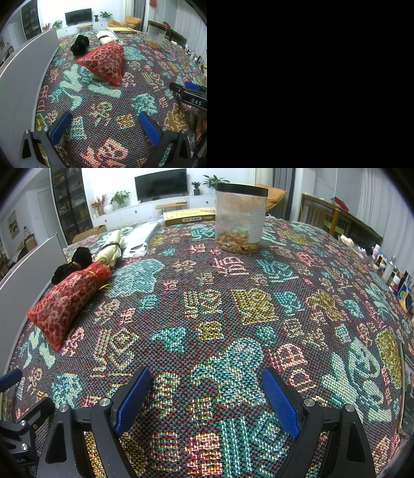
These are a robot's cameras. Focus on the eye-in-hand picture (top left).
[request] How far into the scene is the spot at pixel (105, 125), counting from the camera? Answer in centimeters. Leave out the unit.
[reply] 10.1
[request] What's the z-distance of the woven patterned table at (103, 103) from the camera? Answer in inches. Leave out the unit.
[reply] 4.9
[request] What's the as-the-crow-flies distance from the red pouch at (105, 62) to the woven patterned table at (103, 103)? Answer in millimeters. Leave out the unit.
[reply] 69
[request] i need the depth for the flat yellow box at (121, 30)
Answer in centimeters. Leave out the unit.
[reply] 37.8
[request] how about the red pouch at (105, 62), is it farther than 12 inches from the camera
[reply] No
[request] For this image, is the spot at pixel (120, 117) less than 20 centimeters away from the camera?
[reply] Yes
